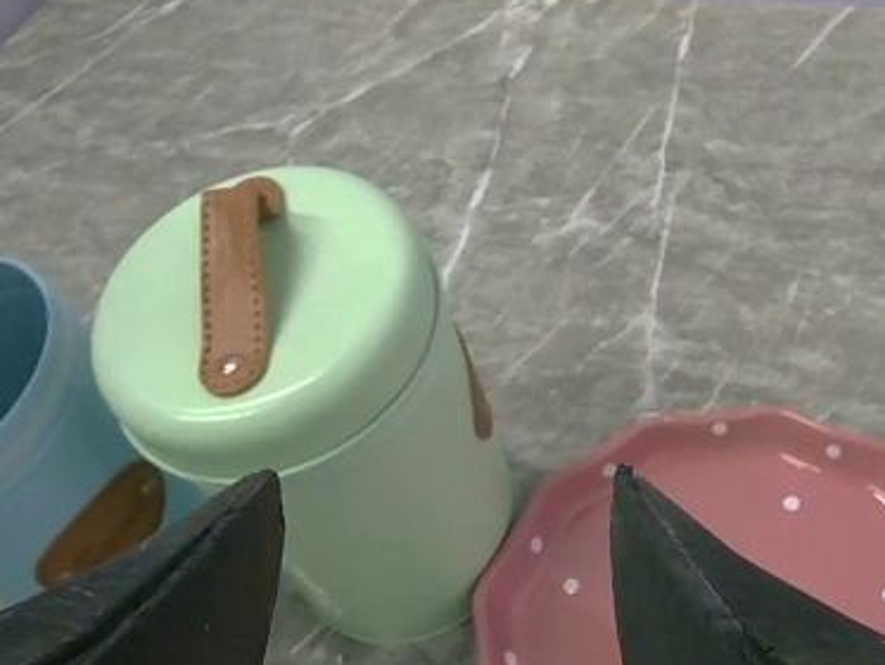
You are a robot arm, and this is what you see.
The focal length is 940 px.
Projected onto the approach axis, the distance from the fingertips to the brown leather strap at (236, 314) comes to 10.1 centimeters.
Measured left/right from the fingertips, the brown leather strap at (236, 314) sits 6.2 centimeters left.
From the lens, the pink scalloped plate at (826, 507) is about 36.6 centimeters away.
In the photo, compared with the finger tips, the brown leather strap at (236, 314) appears higher.
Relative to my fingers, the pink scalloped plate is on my right.
